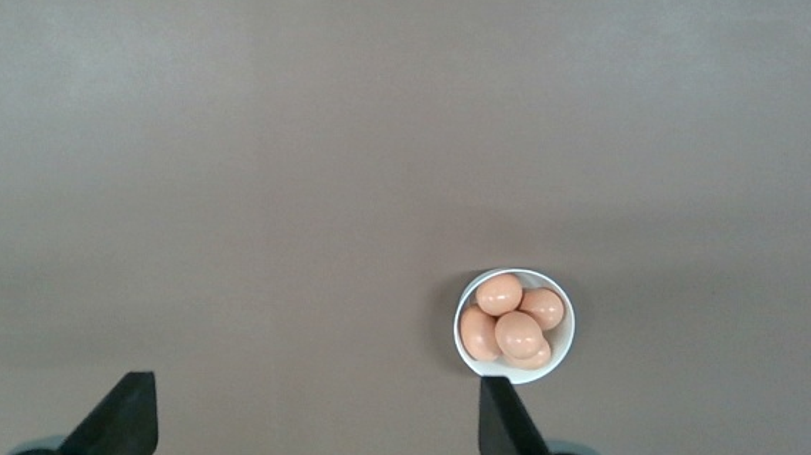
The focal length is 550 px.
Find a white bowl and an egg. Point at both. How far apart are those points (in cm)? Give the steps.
White bowl: pixel (559, 337), depth ~ 54.2 cm
Egg: pixel (477, 326), depth ~ 54.1 cm
Gap in the image plane ~ 8.3 cm
Depth gap = 54.2 - 54.1 = 0.1 cm
Total distance = sqrt(gap in the image plane**2 + depth gap**2) = sqrt(8.3**2 + 0.1**2) = 8.3 cm
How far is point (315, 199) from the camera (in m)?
0.57
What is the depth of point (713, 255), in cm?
56.9
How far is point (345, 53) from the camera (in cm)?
54.8
